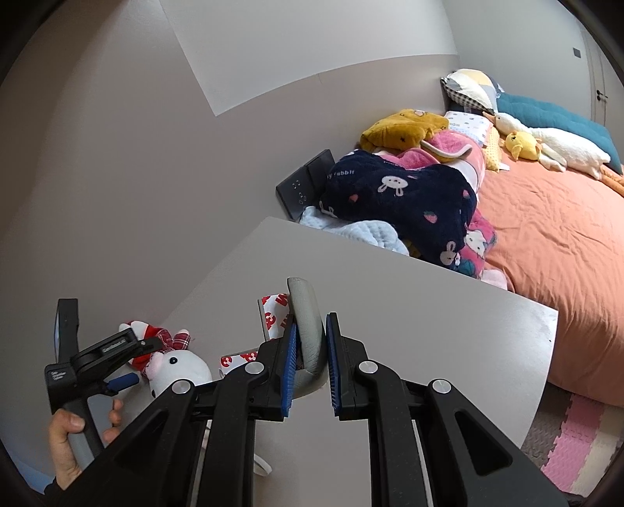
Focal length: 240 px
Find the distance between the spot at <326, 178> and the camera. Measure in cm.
51.5 centimeters from the camera.
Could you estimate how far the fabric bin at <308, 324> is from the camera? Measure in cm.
Close to 10.7 centimeters.
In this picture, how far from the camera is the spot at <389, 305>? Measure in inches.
I'd estimate 9.6 inches.
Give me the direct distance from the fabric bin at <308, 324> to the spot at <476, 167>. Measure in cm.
Roughly 71.2 centimeters.
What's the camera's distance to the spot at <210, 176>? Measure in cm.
It's roughly 34.3 centimeters from the lens.
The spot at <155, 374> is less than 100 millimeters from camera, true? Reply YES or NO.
NO.
